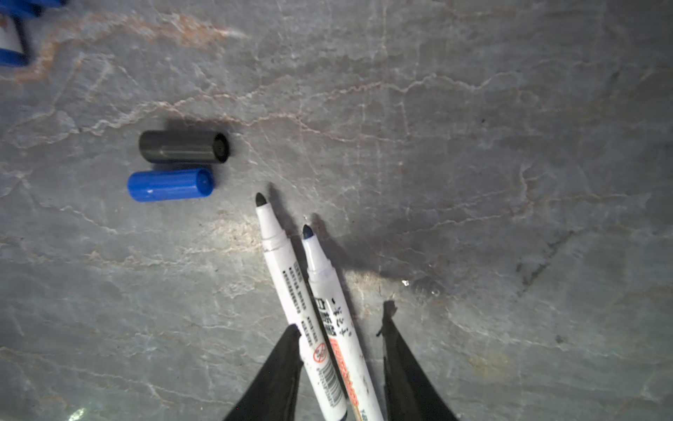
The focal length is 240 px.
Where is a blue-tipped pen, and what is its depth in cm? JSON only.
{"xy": [328, 291], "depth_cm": 10.8}
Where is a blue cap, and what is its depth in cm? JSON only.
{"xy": [170, 184], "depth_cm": 10.5}
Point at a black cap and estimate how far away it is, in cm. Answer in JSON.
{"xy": [184, 146], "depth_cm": 10.0}
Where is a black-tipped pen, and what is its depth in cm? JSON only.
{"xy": [289, 284], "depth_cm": 11.0}
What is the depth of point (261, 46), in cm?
9.7
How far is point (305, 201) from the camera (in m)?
0.11
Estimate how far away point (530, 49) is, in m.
0.09
